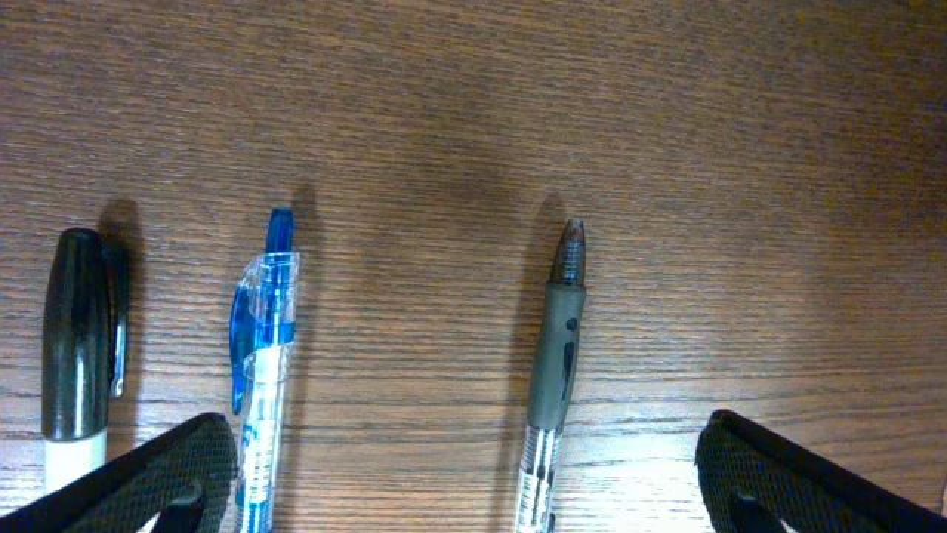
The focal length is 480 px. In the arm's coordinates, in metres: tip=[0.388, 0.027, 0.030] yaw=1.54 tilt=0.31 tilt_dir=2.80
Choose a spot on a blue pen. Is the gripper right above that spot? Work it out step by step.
Blue pen: at (264, 298)
Going straight down, the gripper lands at: (457, 365)
Gap right in the picture ≈ -0.048 m
Gap up in the picture ≈ 0.023 m
Picture right, in the arm's axes = (cos(yaw), sin(yaw)) = (cos(1.54), sin(1.54)) = (0.031, 1.000)
Picture up, in the arm's axes = (-sin(yaw), cos(yaw)) = (-1.000, 0.031)
Move = gap right * picture right + gap up * picture up = -0.048 * (0.031, 1.000) + 0.023 * (-1.000, 0.031) = (-0.024, -0.047) m
New position = tip + move = (0.388, 0.027) + (-0.024, -0.047) = (0.364, -0.020) m
Distance to move = sqrt((-0.024)^2 + (-0.047)^2) = 0.053 m
Lined up (within 0.02 m)? 0.053 >= 0.02, so no
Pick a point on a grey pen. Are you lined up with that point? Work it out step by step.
Grey pen: at (557, 347)
Going straight down, the gripper lands at: (457, 365)
Gap right in the picture ≈ 0.026 m
Gap up in the picture ≈ 0.008 m
Picture right, in the arm's axes = (cos(yaw), sin(yaw)) = (cos(1.54), sin(1.54)) = (0.031, 1.000)
Picture up, in the arm's axes = (-sin(yaw), cos(yaw)) = (-1.000, 0.031)
Move = gap right * picture right + gap up * picture up = 0.026 * (0.031, 1.000) + 0.008 * (-1.000, 0.031) = (-0.007, 0.026) m
New position = tip + move = (0.388, 0.027) + (-0.007, 0.026) = (0.381, 0.053) m
Distance to move = sqrt((-0.007)^2 + 0.026^2) = 0.027 m
Lined up (within 0.02 m)? 0.027 >= 0.02, so no
